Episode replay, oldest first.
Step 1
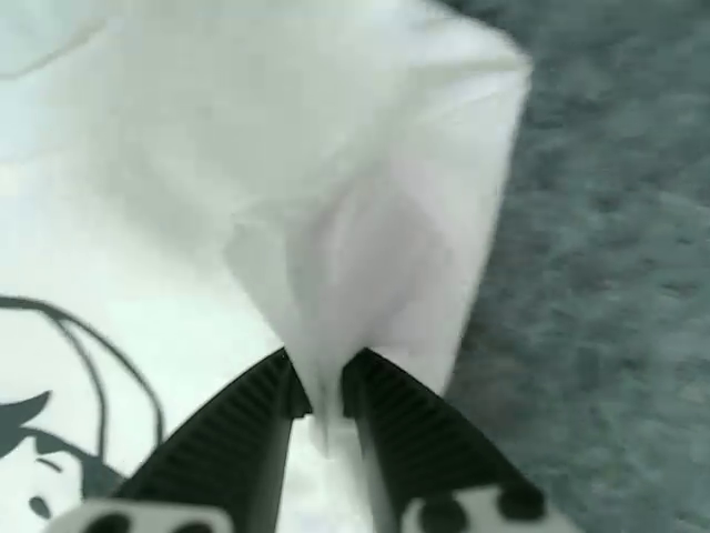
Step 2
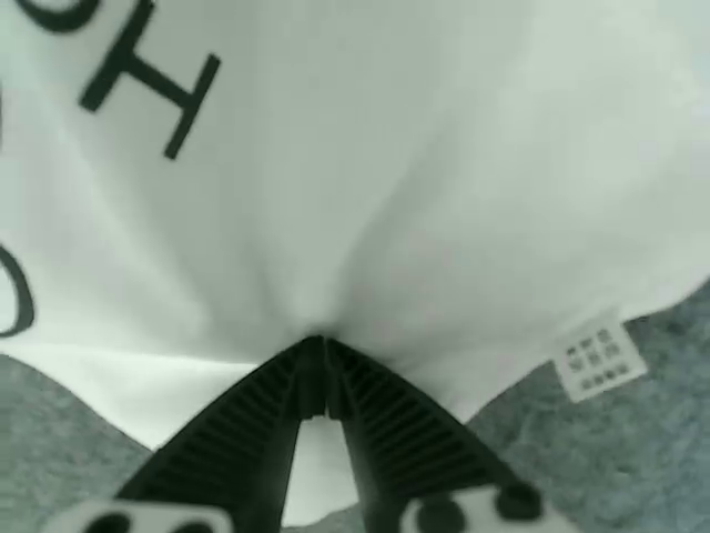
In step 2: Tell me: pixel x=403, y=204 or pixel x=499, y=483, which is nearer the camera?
pixel x=499, y=483
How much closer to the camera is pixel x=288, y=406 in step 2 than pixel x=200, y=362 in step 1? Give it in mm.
22 millimetres
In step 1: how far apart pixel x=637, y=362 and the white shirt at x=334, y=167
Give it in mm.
about 104 millimetres
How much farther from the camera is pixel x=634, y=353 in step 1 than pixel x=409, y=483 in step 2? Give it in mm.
44 millimetres
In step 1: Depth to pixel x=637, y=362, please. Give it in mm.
about 146 millimetres
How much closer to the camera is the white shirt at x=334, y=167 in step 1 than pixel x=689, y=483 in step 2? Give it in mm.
36 millimetres
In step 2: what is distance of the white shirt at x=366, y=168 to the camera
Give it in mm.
about 132 millimetres
